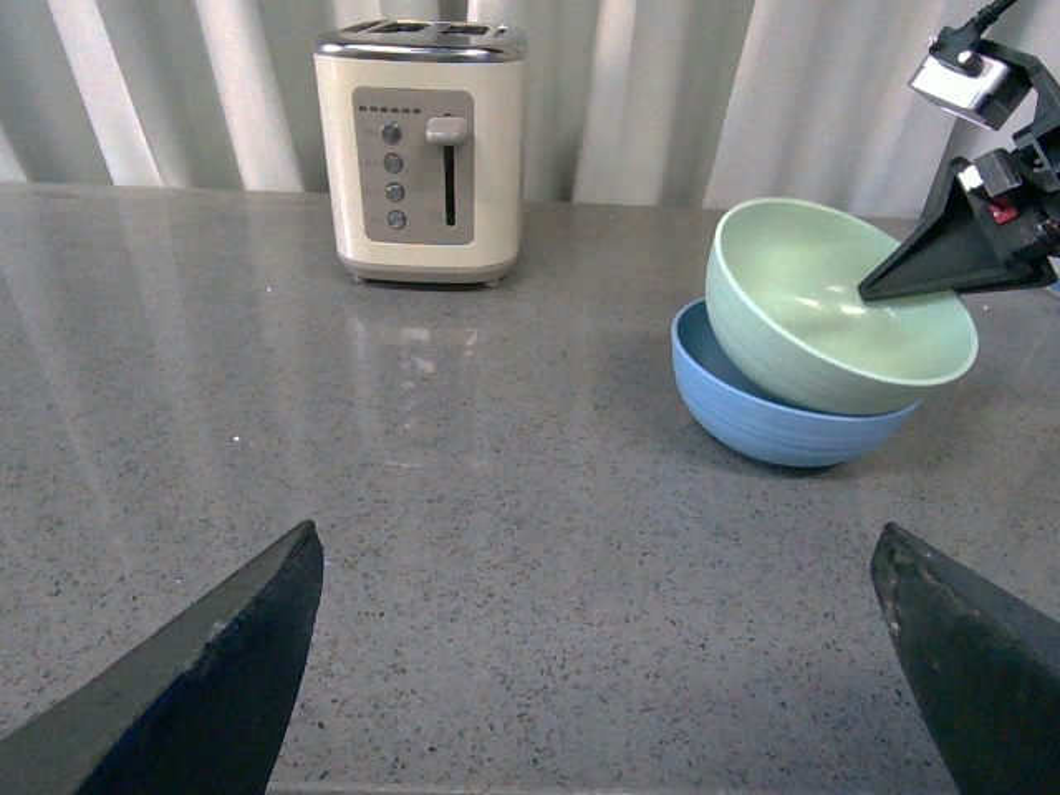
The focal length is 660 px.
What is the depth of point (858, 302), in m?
0.390
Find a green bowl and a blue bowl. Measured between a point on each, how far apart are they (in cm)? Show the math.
Green bowl: at (906, 355), depth ≈ 36.1 cm
Blue bowl: at (770, 431), depth ≈ 31.9 cm
Difference across the image ≈ 9.9 cm
Depth difference = 36.1 - 31.9 = 4.2 cm
Straight-line distance = sqrt(difference across the image^2 + depth difference^2) = sqrt(9.9^2 + 4.2^2) = 10.8 cm
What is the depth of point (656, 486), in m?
0.343
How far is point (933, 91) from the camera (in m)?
0.322
